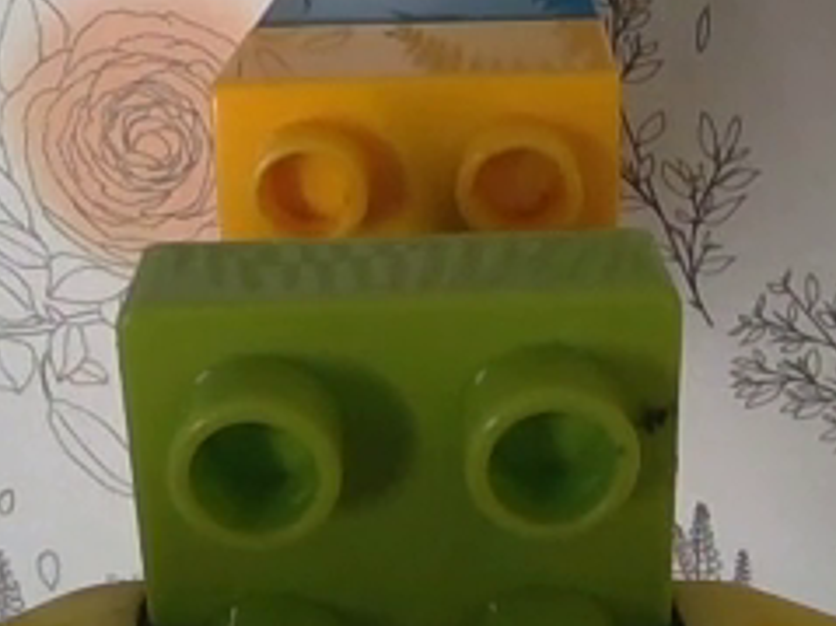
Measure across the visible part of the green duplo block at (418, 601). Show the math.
Real size ≈ 3.2 cm
Endpoints: (148, 601), (669, 601)
Size in pixels = 669 - 148 = 521 px
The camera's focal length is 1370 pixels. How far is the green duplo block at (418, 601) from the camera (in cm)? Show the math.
Distance from the camera = focal length · real size / size in pixels = 1370 · 3.2 / 521 = 8.4 cm
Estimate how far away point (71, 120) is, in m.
0.189
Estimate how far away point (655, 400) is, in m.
0.082
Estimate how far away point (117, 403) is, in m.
0.202
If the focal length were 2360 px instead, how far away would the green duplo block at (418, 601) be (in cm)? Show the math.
Distance from the camera = focal length · real size / size in pixels = 2360 · 3.2 / 521 = 14.5 cm
